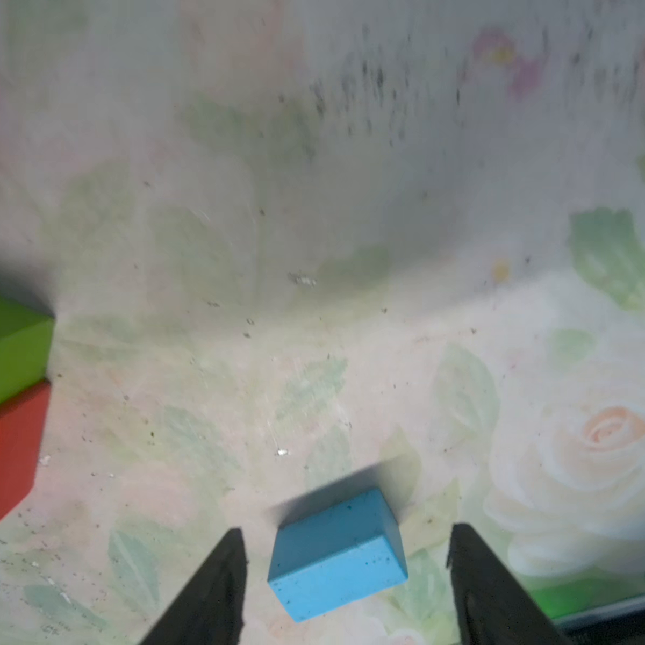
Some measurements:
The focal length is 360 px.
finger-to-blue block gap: 0.073 m.
